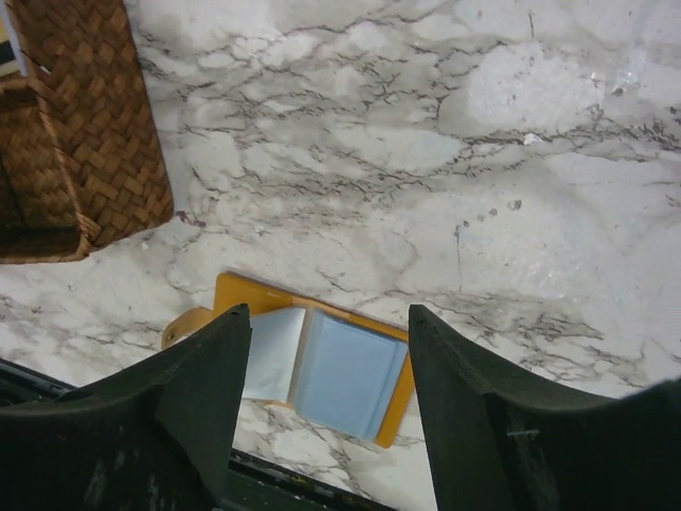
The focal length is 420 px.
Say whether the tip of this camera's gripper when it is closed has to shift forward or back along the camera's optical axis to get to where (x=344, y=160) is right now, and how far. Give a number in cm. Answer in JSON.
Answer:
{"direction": "forward", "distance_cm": 11.0}

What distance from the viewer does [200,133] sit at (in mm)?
278

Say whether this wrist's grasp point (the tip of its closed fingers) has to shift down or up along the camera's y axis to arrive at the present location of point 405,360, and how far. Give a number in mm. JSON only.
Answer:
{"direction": "down", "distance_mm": 51}

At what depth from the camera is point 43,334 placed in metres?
0.393

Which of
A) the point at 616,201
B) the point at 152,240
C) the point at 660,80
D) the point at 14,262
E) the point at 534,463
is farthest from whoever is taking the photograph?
the point at 152,240

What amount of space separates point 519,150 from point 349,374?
0.186 m

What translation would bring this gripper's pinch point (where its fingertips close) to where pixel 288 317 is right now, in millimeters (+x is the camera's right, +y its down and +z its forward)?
(-33, 23, 147)

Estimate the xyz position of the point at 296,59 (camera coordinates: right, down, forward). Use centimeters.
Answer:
(-2.8, -11.8, 24.5)

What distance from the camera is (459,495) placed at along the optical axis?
8.4cm

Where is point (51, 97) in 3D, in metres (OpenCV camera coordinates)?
(-0.150, -0.083, 0.212)

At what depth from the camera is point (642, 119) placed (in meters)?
0.212

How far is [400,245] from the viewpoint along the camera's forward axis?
0.883ft

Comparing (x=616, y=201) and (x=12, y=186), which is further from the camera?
(x=12, y=186)

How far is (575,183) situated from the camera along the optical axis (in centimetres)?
23.0

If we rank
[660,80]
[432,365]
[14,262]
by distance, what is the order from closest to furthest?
[432,365] < [660,80] < [14,262]

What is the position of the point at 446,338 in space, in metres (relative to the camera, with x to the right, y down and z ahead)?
(0.026, 0.020, 0.107)

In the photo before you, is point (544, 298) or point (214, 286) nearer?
point (544, 298)

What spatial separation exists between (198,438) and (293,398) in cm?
24.4

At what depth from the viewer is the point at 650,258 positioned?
0.233m

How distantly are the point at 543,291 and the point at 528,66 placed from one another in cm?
12.9

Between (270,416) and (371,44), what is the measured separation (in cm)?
29.1

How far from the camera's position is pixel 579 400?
0.209 feet

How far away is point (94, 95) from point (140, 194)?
0.205 feet

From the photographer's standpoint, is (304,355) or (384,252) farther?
(304,355)

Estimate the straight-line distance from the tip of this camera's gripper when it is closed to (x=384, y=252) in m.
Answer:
0.131

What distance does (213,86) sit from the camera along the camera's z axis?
264 mm

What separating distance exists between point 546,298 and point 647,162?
9.2 centimetres
